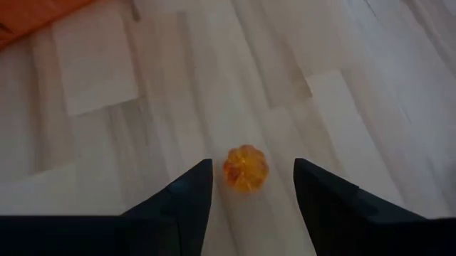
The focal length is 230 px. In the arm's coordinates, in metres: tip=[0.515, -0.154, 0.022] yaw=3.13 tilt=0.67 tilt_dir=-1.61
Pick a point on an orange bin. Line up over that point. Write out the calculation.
Orange bin: pixel (26, 14)
Spot straight below the gripper: (252, 169)
Error right in the image: about -0.125 m
Error up in the image: about 0.085 m
Image right, in the arm's axes = (cos(yaw), sin(yaw)) = (cos(3.13), sin(3.13)) = (-1.000, 0.012)
Image up, in the arm's axes = (-sin(yaw), cos(yaw)) = (-0.012, -1.000)
Move = error right * image right + error up * image up = -0.125 * (-1.000, 0.012) + 0.085 * (-0.012, -1.000) = (0.124, -0.087) m
New position = tip + move = (0.515, -0.154) + (0.124, -0.087) = (0.639, -0.241) m
Length of the move = sqrt(0.124^2 + (-0.087)^2) = 0.151 m
Lined up before moving (within 0.02 m)? 0.151 >= 0.02, so no
